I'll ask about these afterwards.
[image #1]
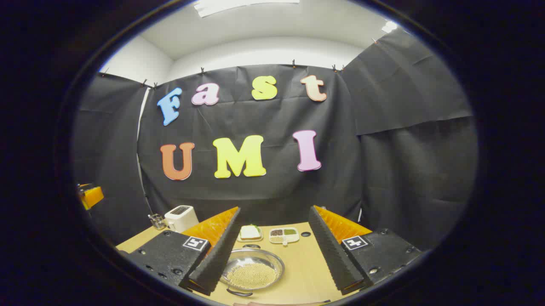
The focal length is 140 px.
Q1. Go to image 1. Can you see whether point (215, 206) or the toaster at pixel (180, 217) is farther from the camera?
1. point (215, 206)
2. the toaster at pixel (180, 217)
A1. 1.

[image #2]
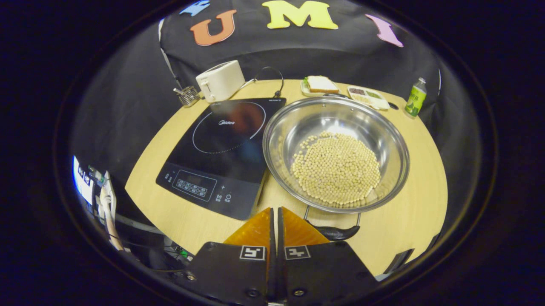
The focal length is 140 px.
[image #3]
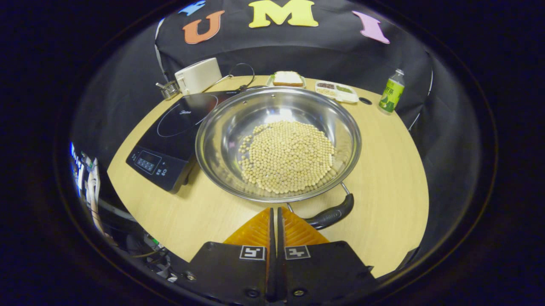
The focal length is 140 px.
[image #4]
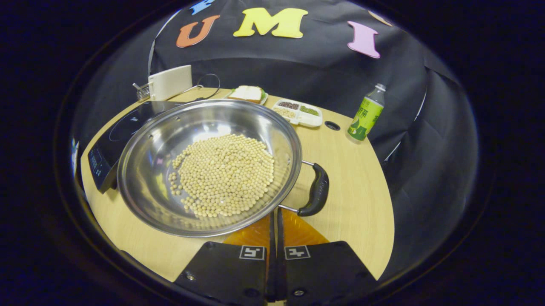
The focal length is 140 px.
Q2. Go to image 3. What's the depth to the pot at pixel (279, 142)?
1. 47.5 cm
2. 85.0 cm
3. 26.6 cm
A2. 3.

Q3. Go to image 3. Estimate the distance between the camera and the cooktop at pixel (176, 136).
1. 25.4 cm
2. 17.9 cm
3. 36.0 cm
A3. 1.

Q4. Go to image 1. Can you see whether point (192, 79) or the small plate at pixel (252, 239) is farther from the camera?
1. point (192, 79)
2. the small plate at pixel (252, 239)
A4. 1.

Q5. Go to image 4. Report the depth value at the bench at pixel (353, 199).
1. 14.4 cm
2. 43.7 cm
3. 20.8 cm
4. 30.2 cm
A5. 3.

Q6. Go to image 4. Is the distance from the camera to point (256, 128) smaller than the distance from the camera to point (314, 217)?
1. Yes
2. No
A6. 2.

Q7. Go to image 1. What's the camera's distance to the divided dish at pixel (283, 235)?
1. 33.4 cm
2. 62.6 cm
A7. 2.

